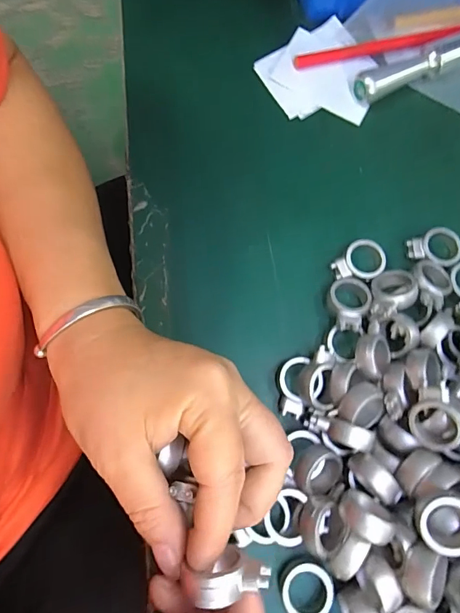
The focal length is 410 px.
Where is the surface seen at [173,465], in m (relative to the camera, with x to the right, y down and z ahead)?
(-0.024, 0.069, 0.185)

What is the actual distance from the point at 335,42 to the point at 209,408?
11.22 inches

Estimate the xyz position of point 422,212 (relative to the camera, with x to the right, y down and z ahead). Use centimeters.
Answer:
(13.1, -6.4, 27.4)

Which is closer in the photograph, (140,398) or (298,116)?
(140,398)

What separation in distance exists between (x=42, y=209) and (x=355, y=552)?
0.756 ft

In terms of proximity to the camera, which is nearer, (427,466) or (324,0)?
(427,466)

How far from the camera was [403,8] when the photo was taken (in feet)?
0.953

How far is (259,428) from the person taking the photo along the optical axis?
183 millimetres

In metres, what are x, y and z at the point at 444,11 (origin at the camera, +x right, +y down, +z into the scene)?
(0.165, -0.227, 0.300)

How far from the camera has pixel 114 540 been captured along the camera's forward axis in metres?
0.323

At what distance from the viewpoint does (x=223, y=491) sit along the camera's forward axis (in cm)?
16.1

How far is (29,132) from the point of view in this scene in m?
0.223

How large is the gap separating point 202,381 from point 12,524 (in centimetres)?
21.9

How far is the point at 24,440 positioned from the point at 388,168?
0.310 m

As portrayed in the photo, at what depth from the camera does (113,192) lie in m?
0.461

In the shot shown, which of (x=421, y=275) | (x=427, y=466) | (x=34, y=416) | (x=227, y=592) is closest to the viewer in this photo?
(x=227, y=592)

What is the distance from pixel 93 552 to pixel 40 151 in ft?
0.937

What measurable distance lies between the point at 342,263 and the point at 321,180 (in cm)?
6.9

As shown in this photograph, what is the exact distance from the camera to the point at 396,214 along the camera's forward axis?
0.275 m

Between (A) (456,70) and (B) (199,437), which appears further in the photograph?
(A) (456,70)

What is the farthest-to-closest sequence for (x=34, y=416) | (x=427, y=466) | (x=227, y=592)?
(x=34, y=416) > (x=427, y=466) > (x=227, y=592)

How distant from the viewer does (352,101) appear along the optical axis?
0.945 feet

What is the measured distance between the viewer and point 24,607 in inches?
12.13
